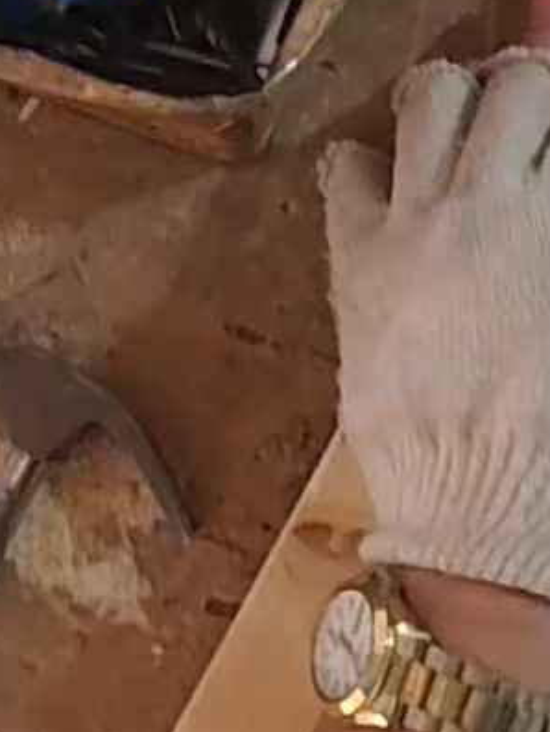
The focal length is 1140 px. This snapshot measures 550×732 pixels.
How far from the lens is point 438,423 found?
0.299 metres

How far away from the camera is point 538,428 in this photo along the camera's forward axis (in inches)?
11.29

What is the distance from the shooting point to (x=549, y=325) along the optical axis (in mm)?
283

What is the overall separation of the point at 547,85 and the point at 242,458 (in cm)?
14.4

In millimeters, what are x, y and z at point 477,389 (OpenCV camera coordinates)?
(49, 5, 291)

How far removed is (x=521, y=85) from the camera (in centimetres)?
31.1

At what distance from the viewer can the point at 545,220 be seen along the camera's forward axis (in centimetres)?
28.1

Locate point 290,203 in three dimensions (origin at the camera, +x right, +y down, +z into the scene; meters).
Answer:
(0.005, -0.052, 0.362)

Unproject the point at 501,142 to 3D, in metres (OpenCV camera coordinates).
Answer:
(0.059, -0.059, 0.303)

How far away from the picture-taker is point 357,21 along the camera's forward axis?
0.362 m

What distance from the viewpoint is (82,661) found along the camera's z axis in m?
0.366

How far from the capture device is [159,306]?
1.190ft

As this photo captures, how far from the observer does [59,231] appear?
0.360 m

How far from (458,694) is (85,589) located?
0.413 feet

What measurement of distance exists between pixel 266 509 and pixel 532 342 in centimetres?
11.5

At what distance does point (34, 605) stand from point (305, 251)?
140 mm
